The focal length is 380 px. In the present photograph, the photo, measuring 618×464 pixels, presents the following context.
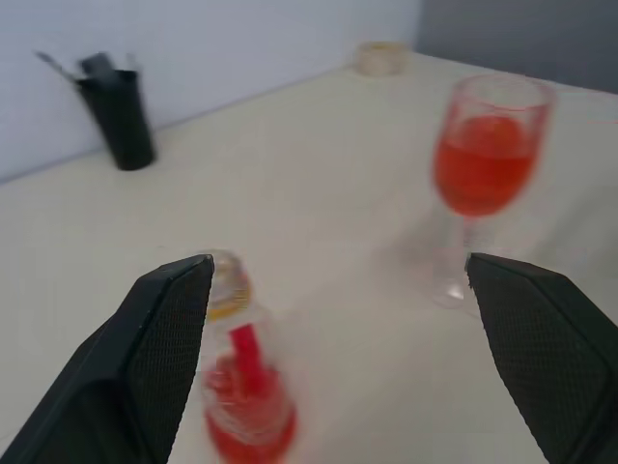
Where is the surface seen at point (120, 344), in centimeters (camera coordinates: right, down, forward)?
(-3.1, 1.8, 6.2)

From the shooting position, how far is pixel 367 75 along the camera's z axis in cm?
79.1

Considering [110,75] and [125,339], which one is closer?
[125,339]

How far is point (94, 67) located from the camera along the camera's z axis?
47.6 cm

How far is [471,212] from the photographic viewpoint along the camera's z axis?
0.269 meters

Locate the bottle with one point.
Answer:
(238,401)

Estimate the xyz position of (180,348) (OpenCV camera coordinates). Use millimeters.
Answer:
(-27, 24, 78)

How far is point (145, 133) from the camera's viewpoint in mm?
532

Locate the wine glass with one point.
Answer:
[482, 174]

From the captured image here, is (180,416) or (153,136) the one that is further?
(153,136)

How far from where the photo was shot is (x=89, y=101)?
48.5 cm

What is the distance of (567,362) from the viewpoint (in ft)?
0.213

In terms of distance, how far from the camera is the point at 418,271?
1.180 feet

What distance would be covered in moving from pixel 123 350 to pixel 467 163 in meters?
0.237

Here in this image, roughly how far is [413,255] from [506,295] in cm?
29.7

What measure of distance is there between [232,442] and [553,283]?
0.697 ft

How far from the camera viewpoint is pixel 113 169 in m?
0.535

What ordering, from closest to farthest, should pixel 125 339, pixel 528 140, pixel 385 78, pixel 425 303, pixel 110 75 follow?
pixel 125 339, pixel 528 140, pixel 425 303, pixel 110 75, pixel 385 78
